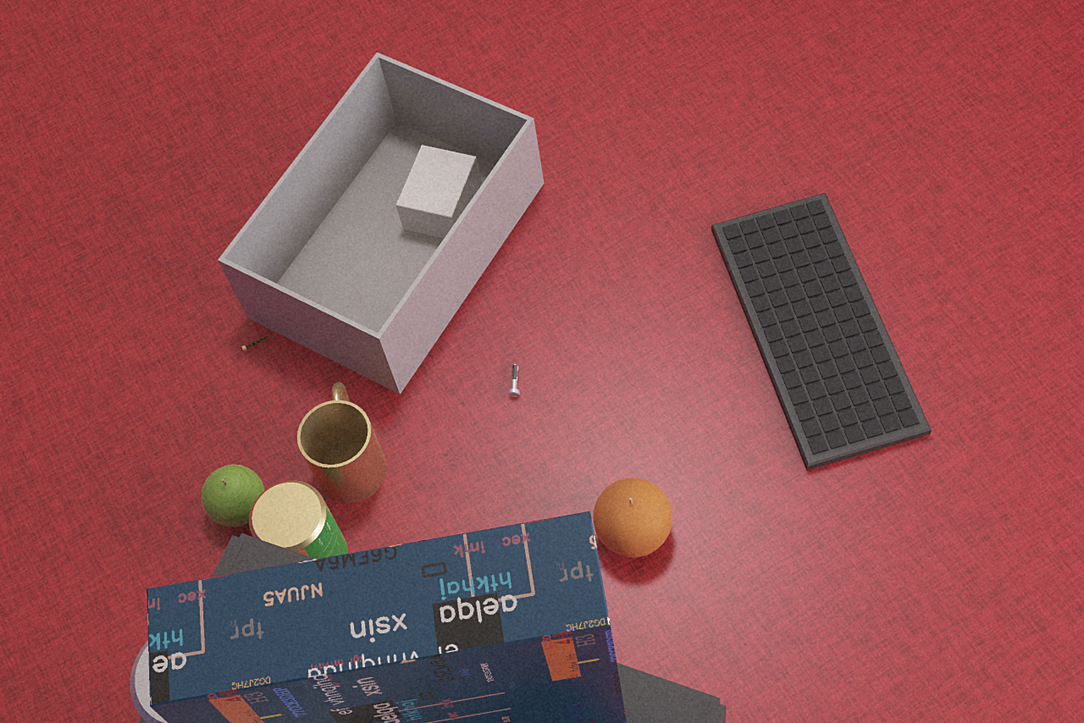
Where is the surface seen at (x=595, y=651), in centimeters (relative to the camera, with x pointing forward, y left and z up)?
(69.1, -2.3, -12.6)

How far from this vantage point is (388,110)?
70.91 inches

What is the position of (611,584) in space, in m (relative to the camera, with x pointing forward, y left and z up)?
(1.543, -0.068, -0.217)

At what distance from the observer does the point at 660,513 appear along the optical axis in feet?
4.949

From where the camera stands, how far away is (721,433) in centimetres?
160.9

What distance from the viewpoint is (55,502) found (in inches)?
64.63

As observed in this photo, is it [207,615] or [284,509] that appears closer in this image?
[207,615]

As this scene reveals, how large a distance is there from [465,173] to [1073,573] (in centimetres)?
74.9

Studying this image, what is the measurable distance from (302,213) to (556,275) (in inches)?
11.23

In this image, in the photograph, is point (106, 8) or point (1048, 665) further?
point (106, 8)

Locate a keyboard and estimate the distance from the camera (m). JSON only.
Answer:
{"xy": [819, 332], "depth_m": 1.634}

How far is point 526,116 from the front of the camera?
1672 millimetres

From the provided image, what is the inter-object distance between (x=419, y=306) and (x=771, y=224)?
39.3cm

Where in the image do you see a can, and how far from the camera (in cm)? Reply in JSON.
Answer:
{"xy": [296, 521], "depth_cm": 148.5}

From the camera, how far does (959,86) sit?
178.5 cm

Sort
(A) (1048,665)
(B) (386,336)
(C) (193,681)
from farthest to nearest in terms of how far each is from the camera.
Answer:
(B) (386,336)
(A) (1048,665)
(C) (193,681)

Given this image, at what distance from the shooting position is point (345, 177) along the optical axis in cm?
177.7

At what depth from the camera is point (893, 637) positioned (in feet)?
4.896

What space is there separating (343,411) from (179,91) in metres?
0.533
